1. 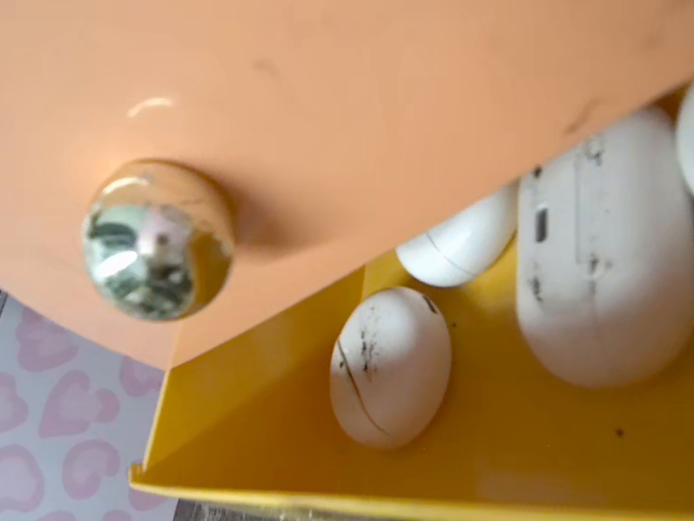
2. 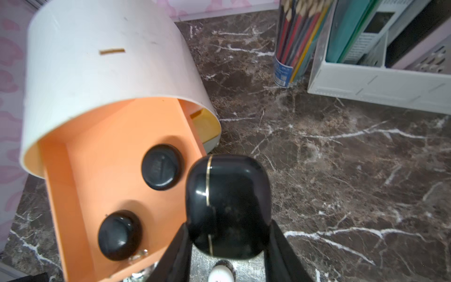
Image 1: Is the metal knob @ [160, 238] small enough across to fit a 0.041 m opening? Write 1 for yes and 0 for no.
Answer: 1
